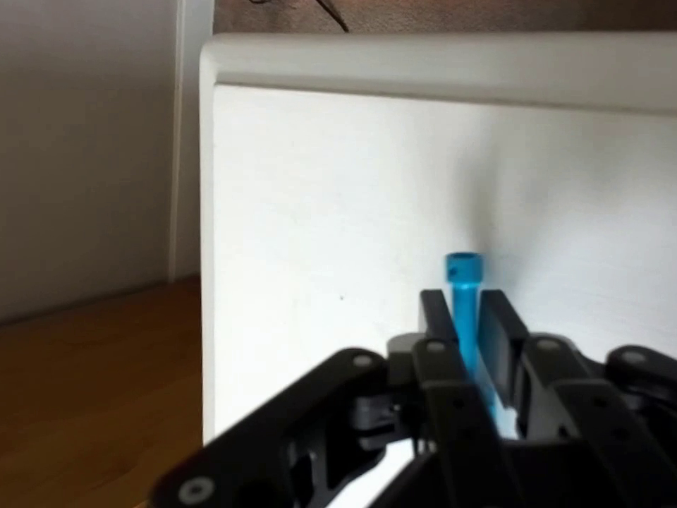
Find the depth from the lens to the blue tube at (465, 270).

Looks like 0.169 m.

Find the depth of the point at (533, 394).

Looks like 0.116 m.

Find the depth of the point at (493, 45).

Looks like 0.168 m.

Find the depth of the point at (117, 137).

Looks like 1.091 m.

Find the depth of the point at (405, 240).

Looks like 0.198 m.

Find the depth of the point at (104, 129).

Looks like 1.066 m.

